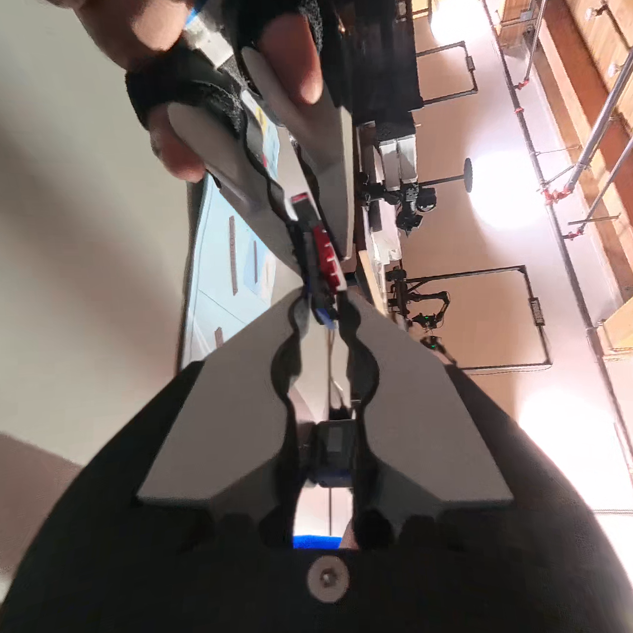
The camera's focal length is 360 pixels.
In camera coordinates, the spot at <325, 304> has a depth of 0.137 m.
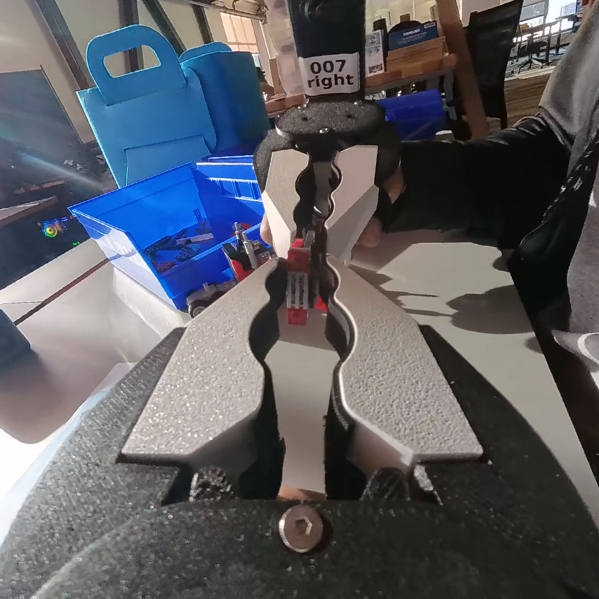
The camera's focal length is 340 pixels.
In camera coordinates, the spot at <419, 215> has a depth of 0.313 m.
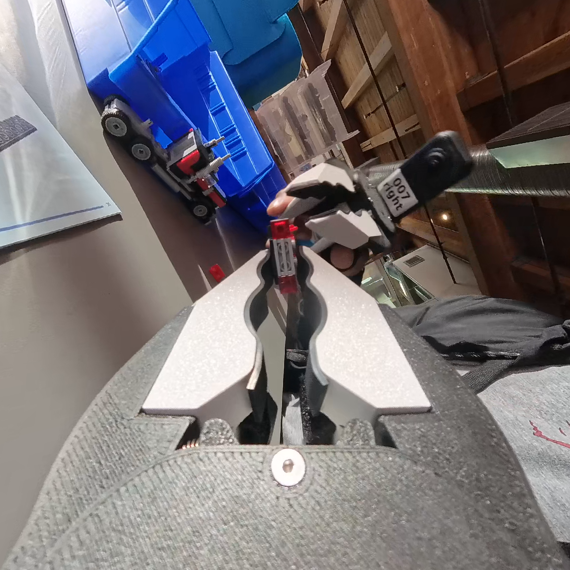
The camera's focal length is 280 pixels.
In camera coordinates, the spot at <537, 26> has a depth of 2.362 m.
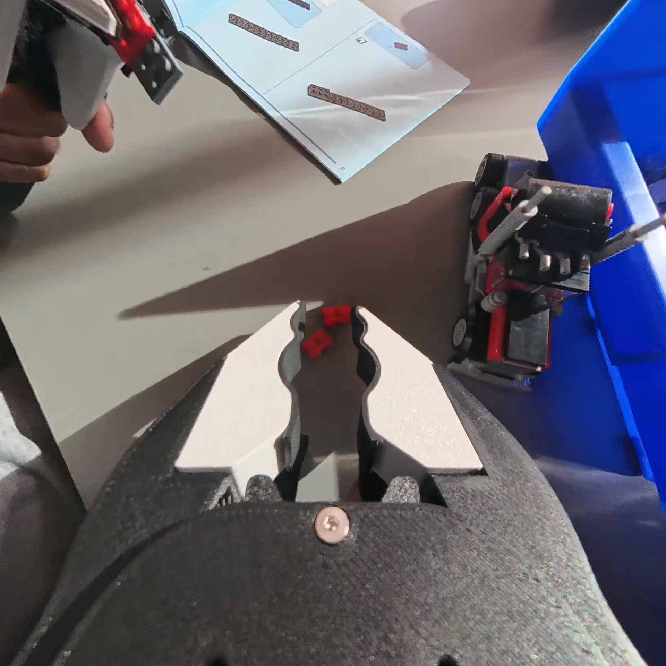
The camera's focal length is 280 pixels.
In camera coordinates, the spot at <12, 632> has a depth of 0.125 m.
